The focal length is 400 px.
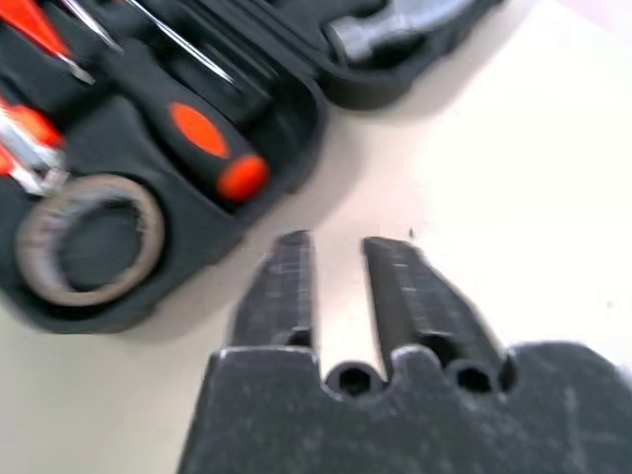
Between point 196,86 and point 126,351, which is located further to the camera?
point 196,86

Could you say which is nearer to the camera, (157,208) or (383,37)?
(157,208)

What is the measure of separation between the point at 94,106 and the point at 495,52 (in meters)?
0.209

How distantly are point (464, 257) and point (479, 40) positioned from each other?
0.126 m

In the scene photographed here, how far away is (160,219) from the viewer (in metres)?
0.157

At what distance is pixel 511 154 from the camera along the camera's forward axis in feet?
0.625

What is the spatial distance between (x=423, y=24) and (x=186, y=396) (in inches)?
7.67

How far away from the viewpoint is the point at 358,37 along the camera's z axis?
0.612ft

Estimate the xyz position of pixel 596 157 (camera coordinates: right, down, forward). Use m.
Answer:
(0.133, -0.038, 0.189)

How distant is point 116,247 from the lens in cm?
15.9

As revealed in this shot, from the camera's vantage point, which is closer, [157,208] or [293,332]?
[293,332]

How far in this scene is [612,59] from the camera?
20.9cm

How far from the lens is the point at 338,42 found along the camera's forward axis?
185 millimetres

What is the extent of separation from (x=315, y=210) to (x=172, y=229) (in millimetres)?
63

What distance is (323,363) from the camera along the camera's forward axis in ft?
0.516

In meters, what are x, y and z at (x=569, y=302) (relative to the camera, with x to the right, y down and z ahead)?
(0.106, 0.028, 0.166)

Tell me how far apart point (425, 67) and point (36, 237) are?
17.6 cm

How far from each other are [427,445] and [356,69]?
174 millimetres

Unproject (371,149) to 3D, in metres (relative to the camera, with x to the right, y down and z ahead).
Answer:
(0.027, -0.043, 0.194)

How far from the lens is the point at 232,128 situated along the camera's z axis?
0.566 ft

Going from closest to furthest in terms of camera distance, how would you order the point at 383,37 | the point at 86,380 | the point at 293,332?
the point at 293,332, the point at 86,380, the point at 383,37

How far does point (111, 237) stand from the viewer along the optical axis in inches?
6.32

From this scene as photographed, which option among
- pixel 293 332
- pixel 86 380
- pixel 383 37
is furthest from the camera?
pixel 383 37
